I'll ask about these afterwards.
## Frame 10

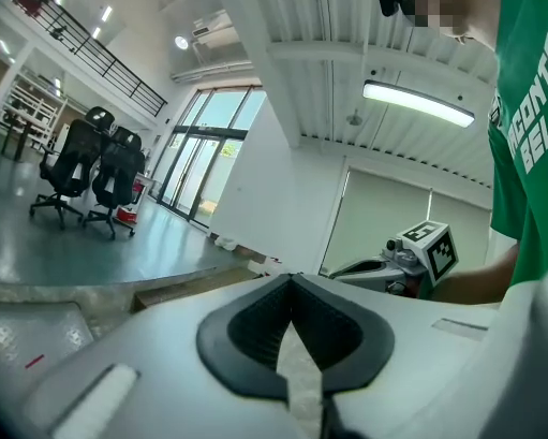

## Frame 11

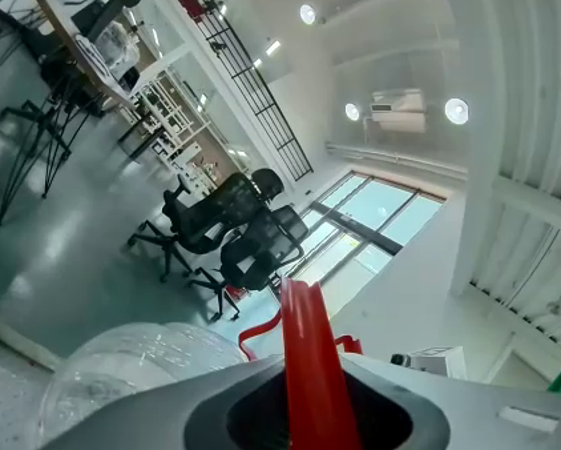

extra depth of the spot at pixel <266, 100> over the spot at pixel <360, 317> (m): 2.78
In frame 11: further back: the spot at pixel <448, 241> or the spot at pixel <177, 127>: spot at pixel <177, 127>
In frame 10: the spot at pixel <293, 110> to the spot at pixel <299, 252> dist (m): 2.37
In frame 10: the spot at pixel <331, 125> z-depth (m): 2.22
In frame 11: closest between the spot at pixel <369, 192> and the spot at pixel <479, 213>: spot at pixel <479, 213>
